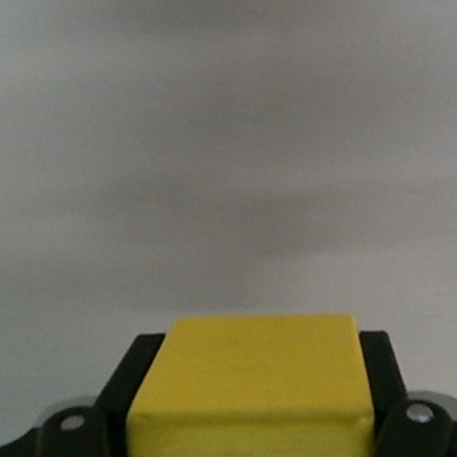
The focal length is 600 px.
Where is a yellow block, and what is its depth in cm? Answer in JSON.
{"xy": [251, 417], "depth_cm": 11.0}
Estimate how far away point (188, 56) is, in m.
0.238
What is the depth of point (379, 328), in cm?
27.4
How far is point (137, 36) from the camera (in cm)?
23.6
